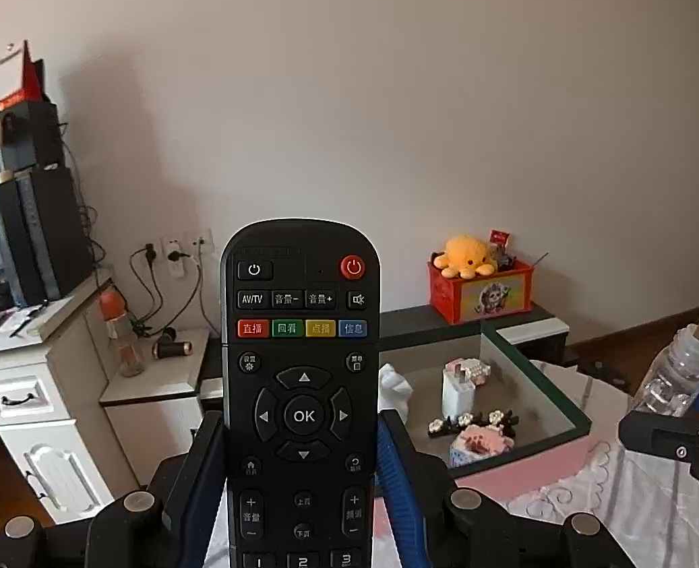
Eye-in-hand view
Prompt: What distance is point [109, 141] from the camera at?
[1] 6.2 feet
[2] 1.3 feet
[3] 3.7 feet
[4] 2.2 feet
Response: 3

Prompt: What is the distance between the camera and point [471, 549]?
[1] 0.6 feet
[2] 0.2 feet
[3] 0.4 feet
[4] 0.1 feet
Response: 2

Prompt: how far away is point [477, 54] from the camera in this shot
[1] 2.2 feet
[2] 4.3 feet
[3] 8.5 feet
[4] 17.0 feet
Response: 2

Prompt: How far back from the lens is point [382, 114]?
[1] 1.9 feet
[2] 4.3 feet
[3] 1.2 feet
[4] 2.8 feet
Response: 2

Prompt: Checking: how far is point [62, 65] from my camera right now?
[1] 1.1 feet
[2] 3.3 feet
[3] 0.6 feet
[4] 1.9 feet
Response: 2

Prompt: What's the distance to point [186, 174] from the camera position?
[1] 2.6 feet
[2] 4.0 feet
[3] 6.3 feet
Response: 2

